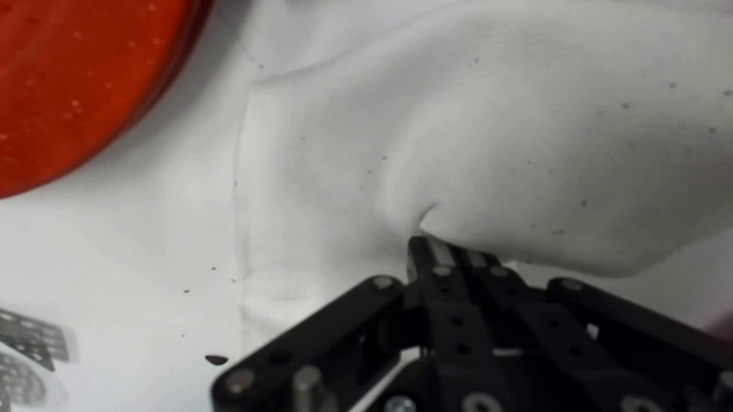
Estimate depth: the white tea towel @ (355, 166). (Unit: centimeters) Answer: ~14.9 cm.
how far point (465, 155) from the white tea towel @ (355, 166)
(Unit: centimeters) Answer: ~3.8 cm.
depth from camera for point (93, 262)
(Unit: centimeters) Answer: ~20.0 cm.
